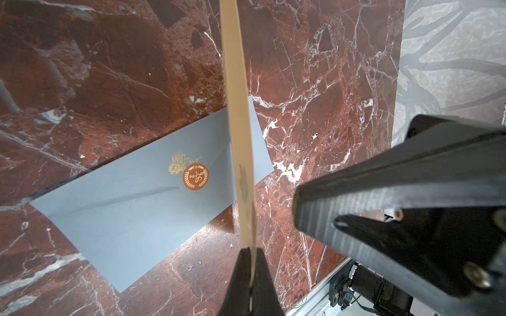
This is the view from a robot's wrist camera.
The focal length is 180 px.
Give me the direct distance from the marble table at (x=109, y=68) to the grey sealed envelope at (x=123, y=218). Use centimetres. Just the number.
12.7
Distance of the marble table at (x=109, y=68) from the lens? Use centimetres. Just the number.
15.0
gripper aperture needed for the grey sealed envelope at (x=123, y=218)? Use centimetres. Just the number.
11.0
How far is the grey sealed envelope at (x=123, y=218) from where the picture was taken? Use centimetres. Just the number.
16.8
